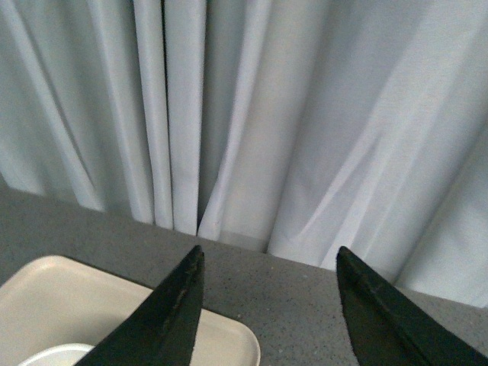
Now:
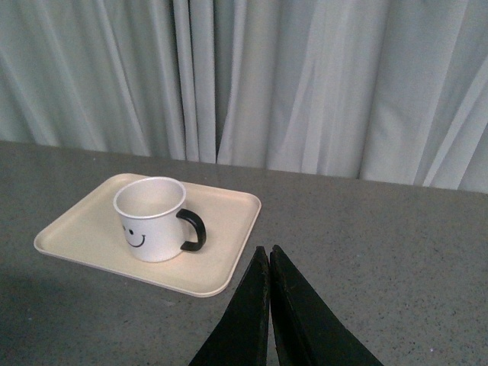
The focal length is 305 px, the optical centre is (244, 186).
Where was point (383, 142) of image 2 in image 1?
[456, 254]
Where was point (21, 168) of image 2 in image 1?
out of view
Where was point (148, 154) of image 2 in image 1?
[100, 207]
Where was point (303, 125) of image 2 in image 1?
[335, 212]
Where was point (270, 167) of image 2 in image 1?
[275, 252]
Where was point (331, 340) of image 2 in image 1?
on the gripper
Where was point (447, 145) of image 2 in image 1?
out of view
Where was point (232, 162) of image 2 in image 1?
[220, 236]
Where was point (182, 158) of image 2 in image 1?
[148, 220]
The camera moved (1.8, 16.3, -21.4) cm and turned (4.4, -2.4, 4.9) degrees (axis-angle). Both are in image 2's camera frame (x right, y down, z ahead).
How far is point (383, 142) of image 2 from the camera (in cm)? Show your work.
In image 1: (456, 254)
Lens distortion: small
Corrected for the turn = (456, 254) rotated by (-4.4, 2.4, -4.9) degrees = (486, 262)
Parallax in y = 262 − 142 = 120 px
Pixels from centre = 262 − 186 = 76 px
Depth = (focal length × move down − pixels from centre × move ahead) ÷ parallax = (305 × 16.3 − 76 × (-21.4)) ÷ 120 = (4971.5 − (-1626.4)) ÷ 120 = 6597.9 ÷ 120 = 55.0 cm
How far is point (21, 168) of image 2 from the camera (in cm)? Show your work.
In image 1: out of view, so can't triangulate
Depth ≈ 65.4 cm
